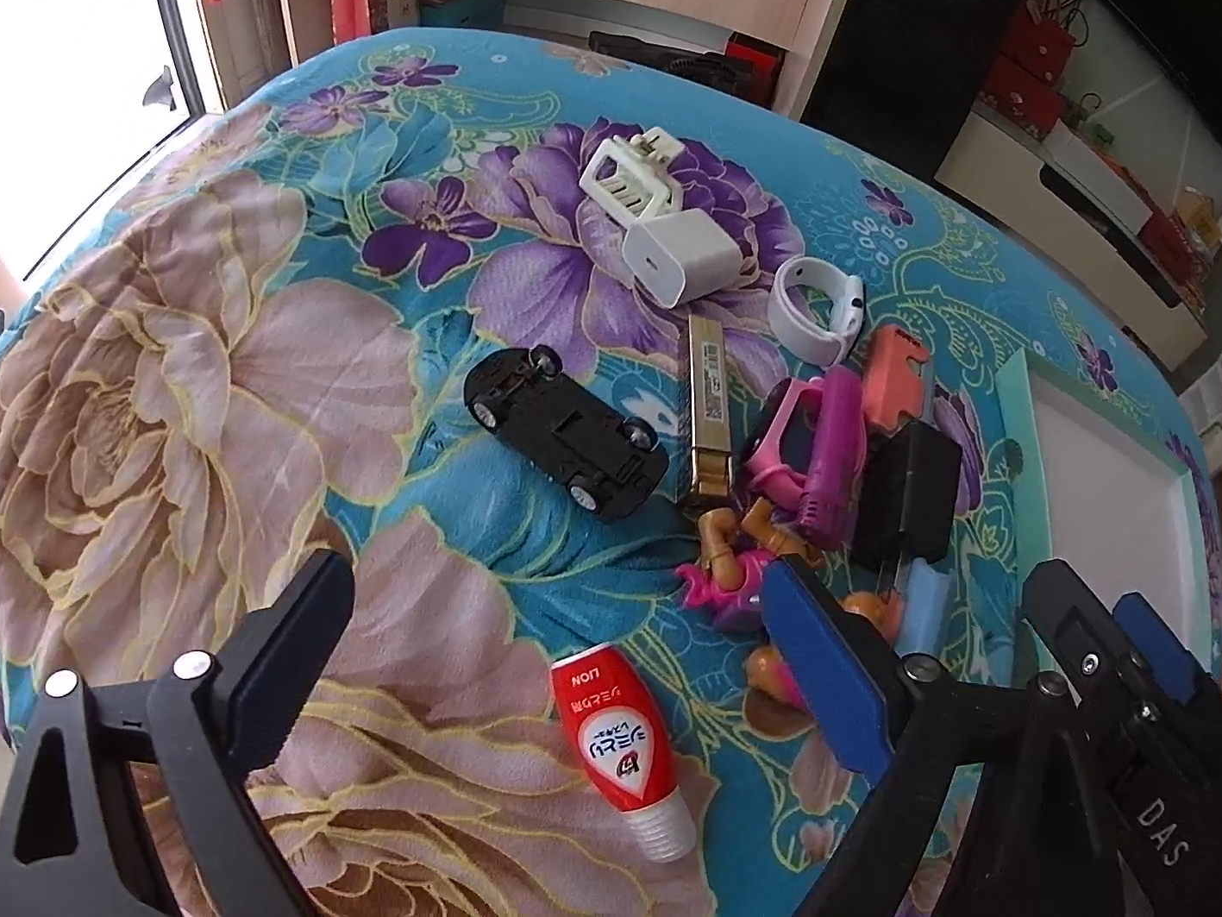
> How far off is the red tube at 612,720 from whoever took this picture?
13.0 centimeters
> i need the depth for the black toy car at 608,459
16.7 centimeters
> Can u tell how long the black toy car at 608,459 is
7.5 centimeters
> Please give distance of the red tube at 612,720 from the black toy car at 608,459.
8.1 centimeters
